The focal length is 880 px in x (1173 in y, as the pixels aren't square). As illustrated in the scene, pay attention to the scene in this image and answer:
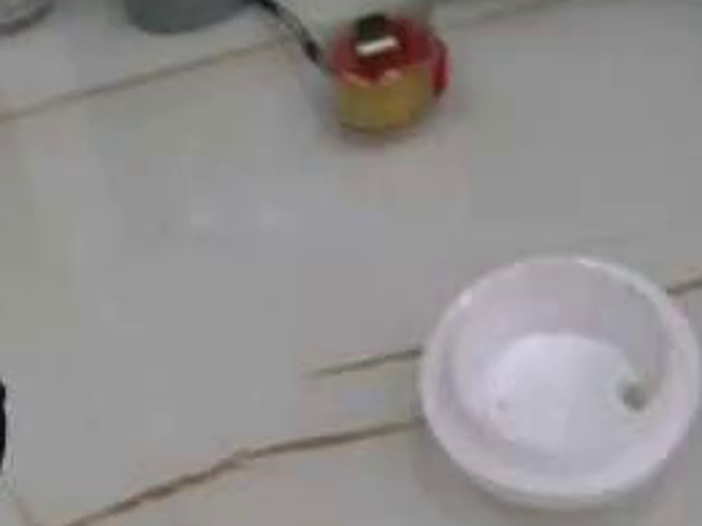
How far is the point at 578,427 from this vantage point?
30.9cm

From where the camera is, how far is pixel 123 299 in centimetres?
39.0

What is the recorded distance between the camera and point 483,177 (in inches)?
16.01

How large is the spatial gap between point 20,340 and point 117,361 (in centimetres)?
5.3

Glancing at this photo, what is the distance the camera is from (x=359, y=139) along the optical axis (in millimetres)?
441

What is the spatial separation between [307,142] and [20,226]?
0.149 m

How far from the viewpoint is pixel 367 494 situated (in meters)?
0.304

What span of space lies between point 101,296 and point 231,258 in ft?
0.199

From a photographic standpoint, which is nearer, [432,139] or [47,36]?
[432,139]

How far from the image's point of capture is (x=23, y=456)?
338 mm

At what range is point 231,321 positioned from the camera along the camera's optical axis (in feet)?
1.216

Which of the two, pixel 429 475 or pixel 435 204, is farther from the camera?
pixel 435 204

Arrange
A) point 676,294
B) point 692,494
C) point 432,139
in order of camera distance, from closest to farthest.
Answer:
point 692,494, point 676,294, point 432,139

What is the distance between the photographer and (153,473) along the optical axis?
32.3cm

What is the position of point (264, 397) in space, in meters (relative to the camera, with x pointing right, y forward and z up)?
(-0.034, 0.340, -0.039)

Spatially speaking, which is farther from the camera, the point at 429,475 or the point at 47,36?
the point at 47,36

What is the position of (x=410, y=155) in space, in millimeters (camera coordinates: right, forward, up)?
(27, 427, 37)

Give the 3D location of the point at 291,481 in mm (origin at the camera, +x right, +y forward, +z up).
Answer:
(-22, 312, -59)

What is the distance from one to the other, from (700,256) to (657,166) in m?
0.048

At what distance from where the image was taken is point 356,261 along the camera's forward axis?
0.383 m

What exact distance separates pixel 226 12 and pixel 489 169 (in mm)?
214

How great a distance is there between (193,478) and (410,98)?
7.49 inches

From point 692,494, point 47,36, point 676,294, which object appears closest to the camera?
point 692,494
